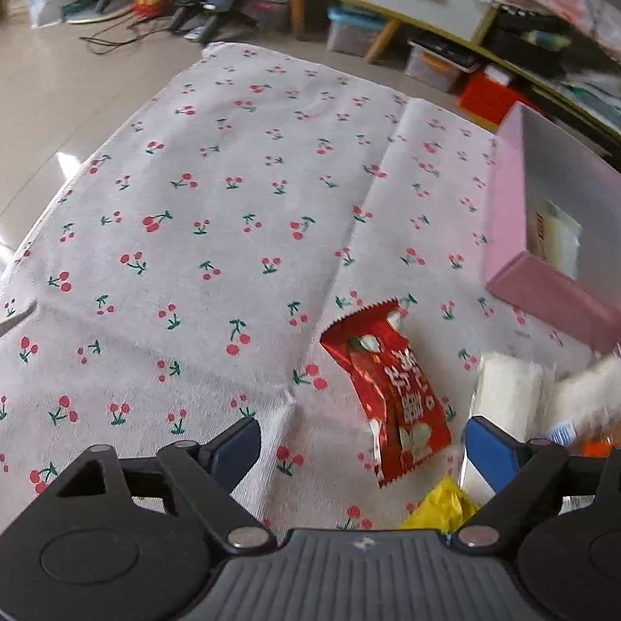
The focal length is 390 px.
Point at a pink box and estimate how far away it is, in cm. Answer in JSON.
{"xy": [597, 320], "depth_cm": 22.6}
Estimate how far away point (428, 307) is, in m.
0.223
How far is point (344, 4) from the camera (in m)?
0.775
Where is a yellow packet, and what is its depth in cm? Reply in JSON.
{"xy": [442, 507], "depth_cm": 15.5}
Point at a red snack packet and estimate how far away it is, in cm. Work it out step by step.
Position in the image: (392, 389)
Endpoints: (355, 311), (419, 464)
Span in pixels = sqrt((419 - 355)**2 + (464 - 311)**2) = 166 px
Actual span ~ 7.9 cm
Distance = focal length * actual span / span in pixels = 390 * 7.9 / 166 = 18.6 cm
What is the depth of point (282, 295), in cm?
20.1
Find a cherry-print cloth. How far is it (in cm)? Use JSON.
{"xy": [208, 227], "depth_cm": 20.5}
